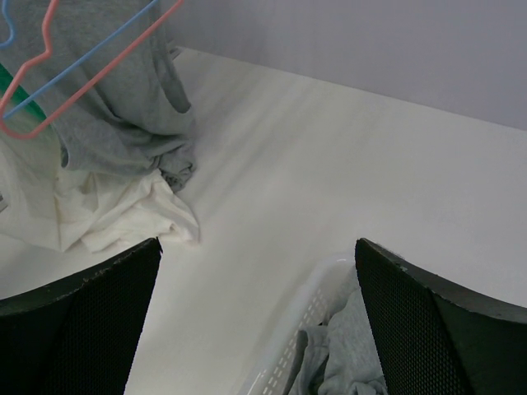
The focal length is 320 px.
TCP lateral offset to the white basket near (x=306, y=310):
Right by 50mm
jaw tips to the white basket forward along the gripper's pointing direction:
50mm
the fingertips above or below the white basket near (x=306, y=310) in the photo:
Above
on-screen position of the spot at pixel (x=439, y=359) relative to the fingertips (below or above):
Below
